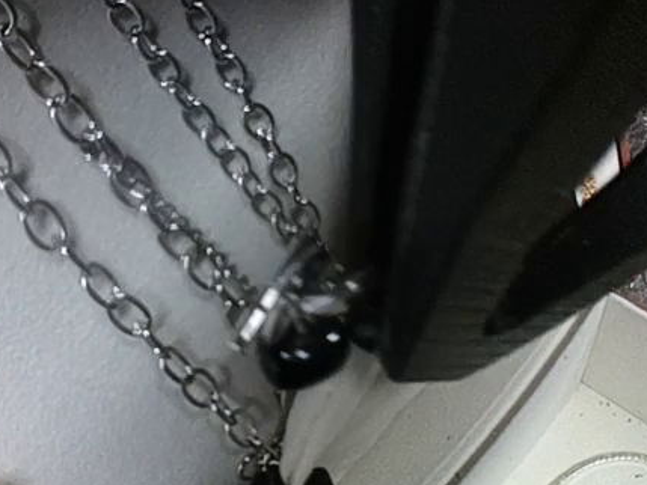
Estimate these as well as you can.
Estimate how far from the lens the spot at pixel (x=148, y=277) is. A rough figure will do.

Looking through the camera, the spot at pixel (x=148, y=277) is about 8 centimetres away.

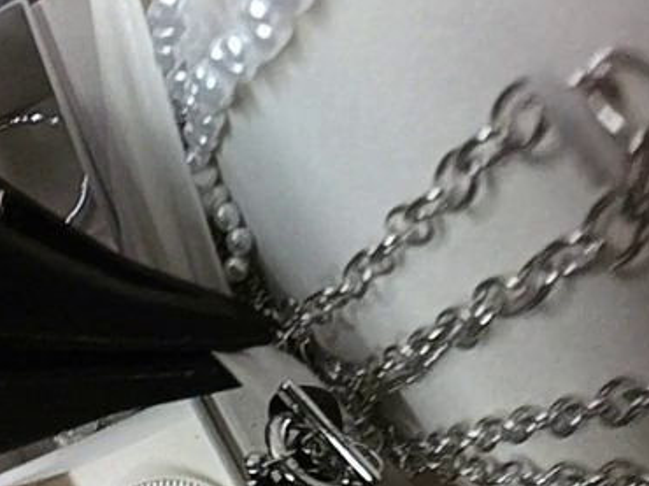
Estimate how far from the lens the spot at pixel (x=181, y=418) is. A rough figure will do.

Looking through the camera, the spot at pixel (x=181, y=418) is about 19 centimetres away.

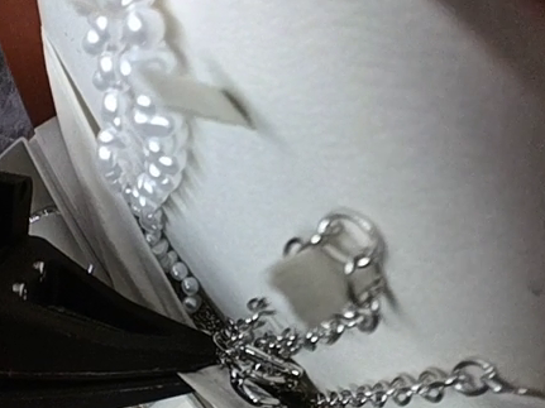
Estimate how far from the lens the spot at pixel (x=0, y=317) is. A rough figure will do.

Looking through the camera, the spot at pixel (x=0, y=317) is about 9 centimetres away.

